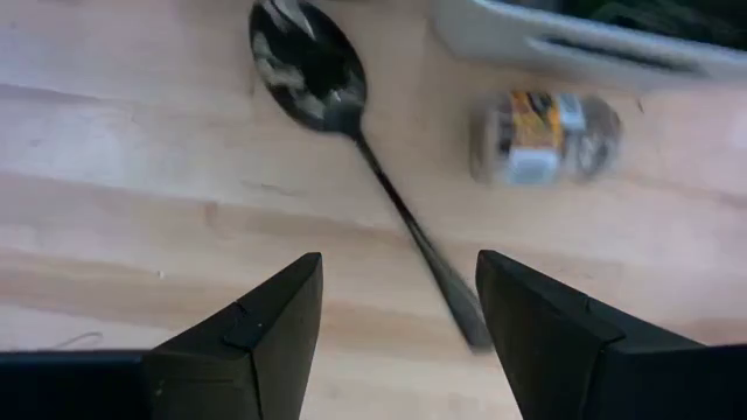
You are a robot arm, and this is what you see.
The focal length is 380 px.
To guide a person at the camera from the small jar seen at (543, 134) to the dark spoon seen at (309, 70), do I say go right or left?
left
If a tool sweeps the dark spoon seen at (309, 70) rightward in the camera image, does the dark spoon seen at (309, 70) get closer to the small jar seen at (543, 134)?
yes
If a banner gradually covered the image from the top down, which of the small jar seen at (543, 134) or the dark spoon seen at (309, 70) would be hidden first?
the dark spoon
